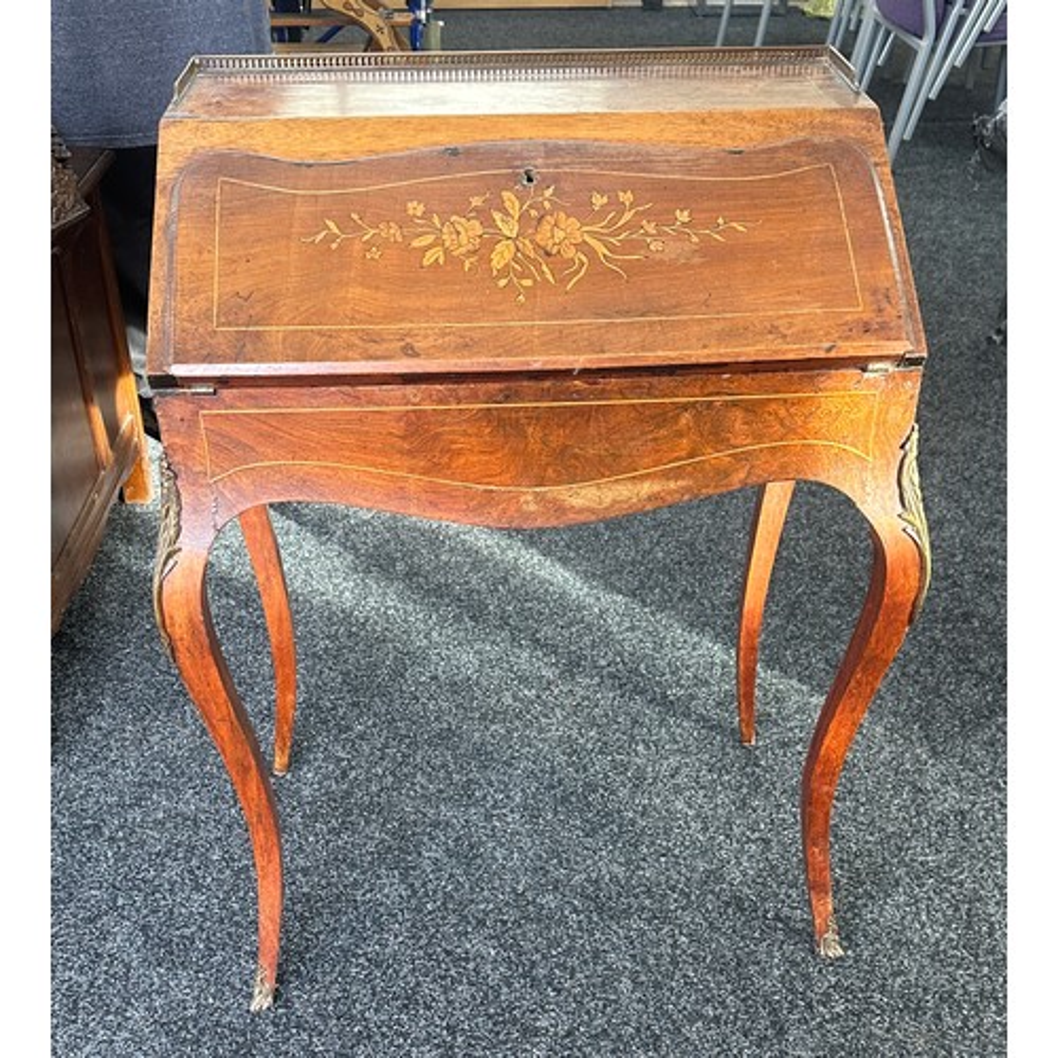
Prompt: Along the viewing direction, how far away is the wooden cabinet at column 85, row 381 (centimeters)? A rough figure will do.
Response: I'd estimate 232cm.

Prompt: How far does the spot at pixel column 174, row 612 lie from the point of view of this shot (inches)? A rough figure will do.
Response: It's 62in away.

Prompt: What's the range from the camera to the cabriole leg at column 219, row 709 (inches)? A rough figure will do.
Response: The depth is 65in.

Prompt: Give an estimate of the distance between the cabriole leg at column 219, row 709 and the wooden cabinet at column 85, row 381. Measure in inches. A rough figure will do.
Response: Somewhere around 32in.

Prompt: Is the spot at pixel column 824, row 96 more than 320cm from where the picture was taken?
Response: Nope

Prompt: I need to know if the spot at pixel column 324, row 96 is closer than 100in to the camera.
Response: Yep

